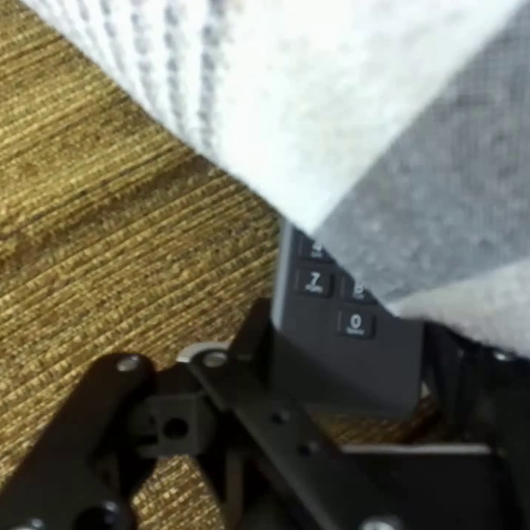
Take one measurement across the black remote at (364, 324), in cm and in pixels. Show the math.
True size ≈ 4.1 cm
Endpoints: (270, 313), (422, 332)
Apparent size = √((422 - 270)² + (332 - 313)²) = 153 px
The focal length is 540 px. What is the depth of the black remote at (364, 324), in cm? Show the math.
Depth = focal length × true size / apparent size = 540 × 4.1 / 153 = 14.5 cm
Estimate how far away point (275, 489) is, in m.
0.083
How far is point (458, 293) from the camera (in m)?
0.092
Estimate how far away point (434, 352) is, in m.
0.152
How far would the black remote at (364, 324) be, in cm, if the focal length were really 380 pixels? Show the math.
Depth = focal length × true size / apparent size = 380 × 4.1 / 153 = 10.2 cm
